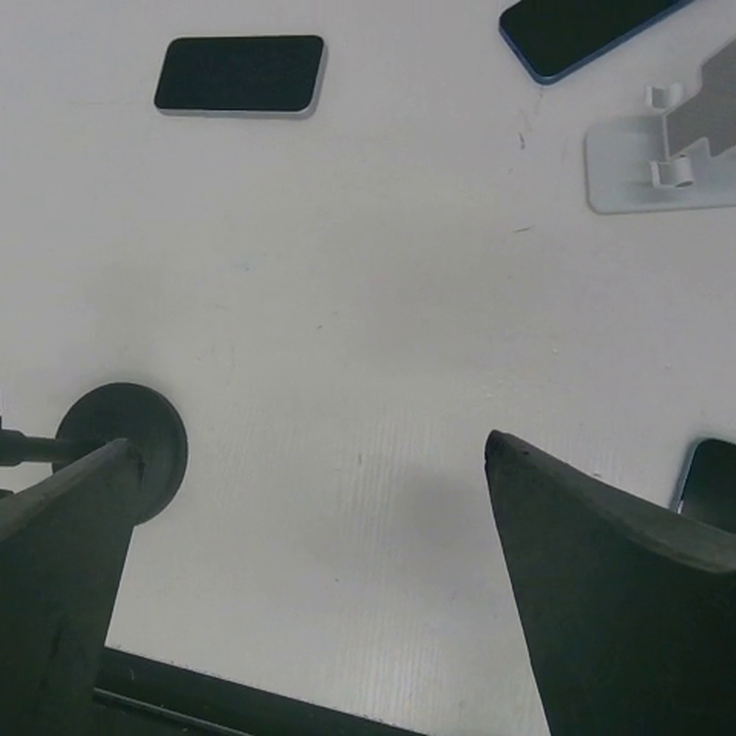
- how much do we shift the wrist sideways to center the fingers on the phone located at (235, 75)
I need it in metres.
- left: 0.068 metres
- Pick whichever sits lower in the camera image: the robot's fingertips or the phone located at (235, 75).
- the robot's fingertips
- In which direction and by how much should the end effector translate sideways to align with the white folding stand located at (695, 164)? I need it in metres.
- right: 0.252 metres
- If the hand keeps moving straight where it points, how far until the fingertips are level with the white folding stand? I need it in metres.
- roughly 0.277 metres
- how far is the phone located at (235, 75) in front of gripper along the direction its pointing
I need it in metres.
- roughly 0.426 metres
